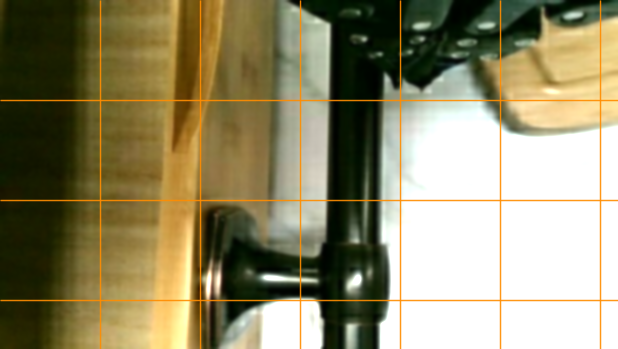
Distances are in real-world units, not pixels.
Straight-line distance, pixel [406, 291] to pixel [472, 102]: 4.2 in.
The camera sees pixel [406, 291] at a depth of 9.2 in.
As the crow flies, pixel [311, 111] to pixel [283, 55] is 1.4 in.
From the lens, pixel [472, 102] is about 9.4 in away.
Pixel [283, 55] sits 10.1 in from the camera.
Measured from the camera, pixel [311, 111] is 9.9 in away.
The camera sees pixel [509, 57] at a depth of 9.0 in.
